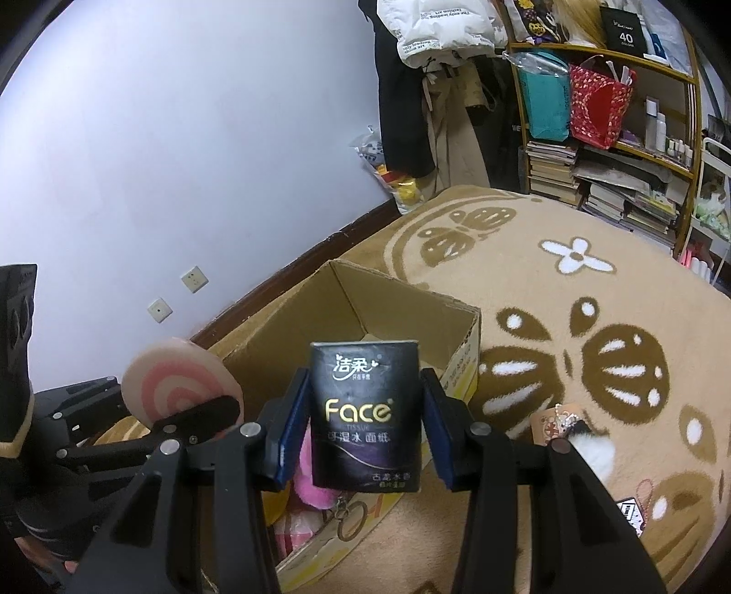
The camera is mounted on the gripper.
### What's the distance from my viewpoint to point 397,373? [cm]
Roughly 10.4 cm.

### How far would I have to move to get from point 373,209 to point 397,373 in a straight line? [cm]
Roughly 129.8 cm.

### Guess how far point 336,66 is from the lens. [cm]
Roughly 85.1 cm.

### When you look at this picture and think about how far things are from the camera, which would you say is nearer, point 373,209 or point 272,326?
Point 272,326.

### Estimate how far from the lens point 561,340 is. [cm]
Roughly 23.3 cm.

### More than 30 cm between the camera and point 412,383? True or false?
False.

